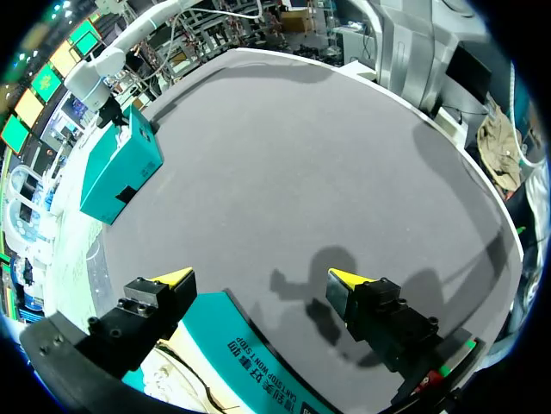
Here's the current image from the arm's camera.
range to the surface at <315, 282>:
259 millimeters
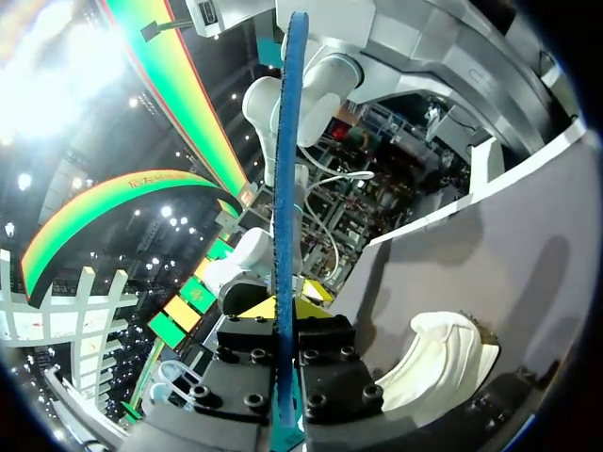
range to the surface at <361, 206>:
2502 millimeters
